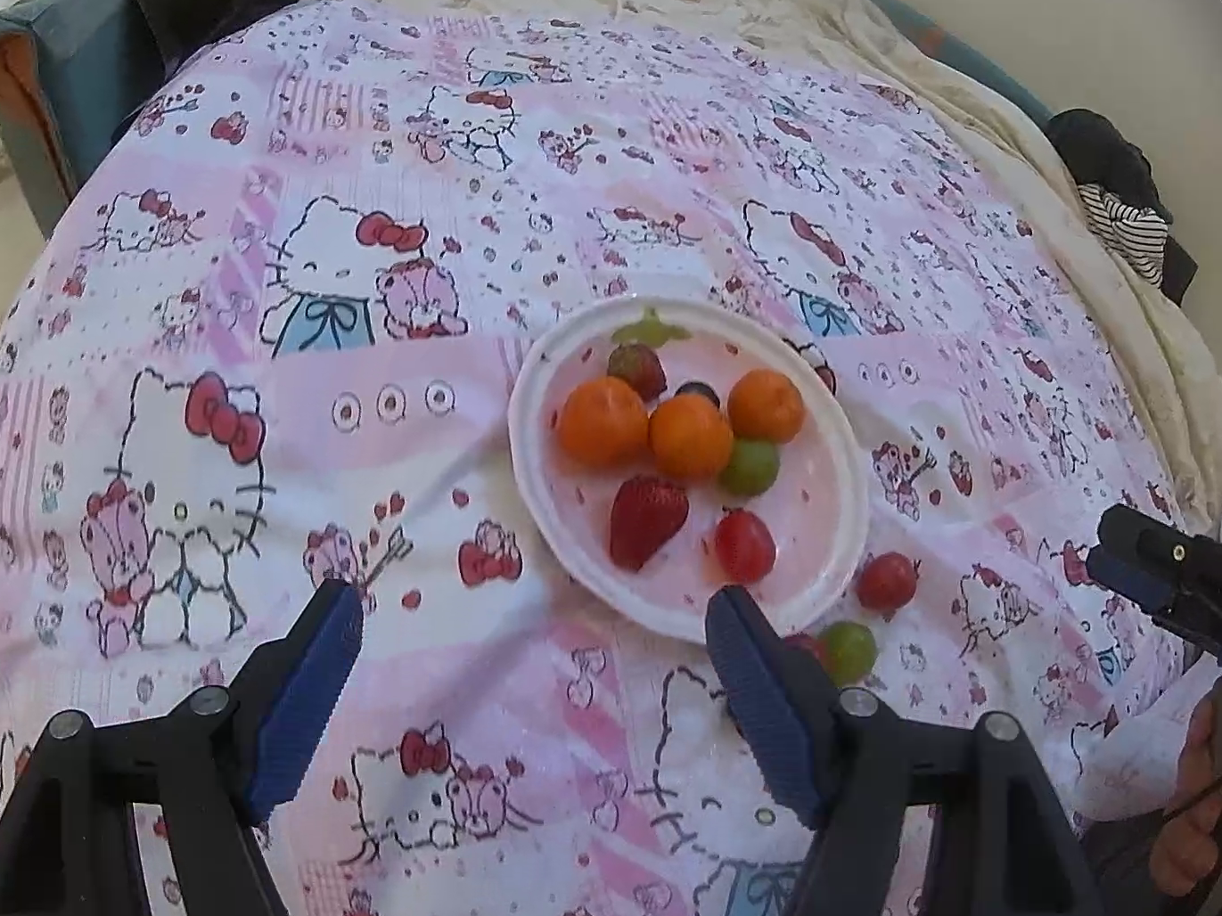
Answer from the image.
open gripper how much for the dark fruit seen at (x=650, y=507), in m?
0.031
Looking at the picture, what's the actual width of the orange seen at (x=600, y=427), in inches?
1.7
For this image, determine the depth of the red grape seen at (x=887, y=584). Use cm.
23.6
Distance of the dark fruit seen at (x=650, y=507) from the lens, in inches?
9.3
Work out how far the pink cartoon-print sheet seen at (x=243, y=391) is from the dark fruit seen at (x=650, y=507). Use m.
0.194
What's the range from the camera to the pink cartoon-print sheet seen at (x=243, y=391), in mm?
231
